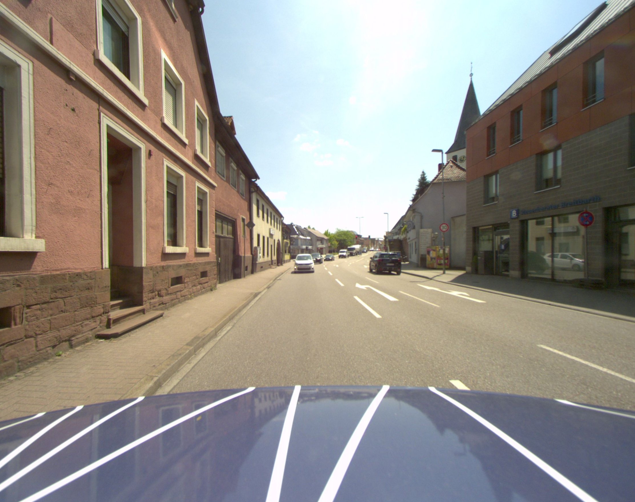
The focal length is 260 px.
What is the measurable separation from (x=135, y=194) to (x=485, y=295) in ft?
38.3

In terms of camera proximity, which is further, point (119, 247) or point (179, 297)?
point (179, 297)

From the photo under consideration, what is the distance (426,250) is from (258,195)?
16.0m

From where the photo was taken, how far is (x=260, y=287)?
12.1 m

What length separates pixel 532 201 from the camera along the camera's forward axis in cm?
1336

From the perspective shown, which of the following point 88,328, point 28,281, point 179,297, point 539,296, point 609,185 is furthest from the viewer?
point 609,185

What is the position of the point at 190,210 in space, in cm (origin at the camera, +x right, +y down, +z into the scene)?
(-395, -123, 778)

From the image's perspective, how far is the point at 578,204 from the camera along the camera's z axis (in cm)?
1126

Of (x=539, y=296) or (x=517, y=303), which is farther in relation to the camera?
(x=539, y=296)

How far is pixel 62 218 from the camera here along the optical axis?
3.40 meters

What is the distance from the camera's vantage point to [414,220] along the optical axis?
87.6 ft

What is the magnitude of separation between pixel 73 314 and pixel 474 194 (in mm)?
19973

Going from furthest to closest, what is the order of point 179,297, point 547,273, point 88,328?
point 547,273 > point 179,297 > point 88,328

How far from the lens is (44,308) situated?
3070 millimetres

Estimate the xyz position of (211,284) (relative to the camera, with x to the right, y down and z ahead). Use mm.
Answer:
(-4062, 1258, 9501)

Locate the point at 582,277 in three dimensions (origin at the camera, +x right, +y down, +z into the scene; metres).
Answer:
(10.67, 1.08, 11.49)

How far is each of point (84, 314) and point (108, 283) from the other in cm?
93

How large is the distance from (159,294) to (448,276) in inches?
612

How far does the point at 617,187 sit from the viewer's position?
9997mm

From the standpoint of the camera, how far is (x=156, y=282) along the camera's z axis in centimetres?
567

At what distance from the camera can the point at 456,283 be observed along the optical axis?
1339cm

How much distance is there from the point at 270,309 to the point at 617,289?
40.6ft

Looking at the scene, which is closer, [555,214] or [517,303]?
[517,303]
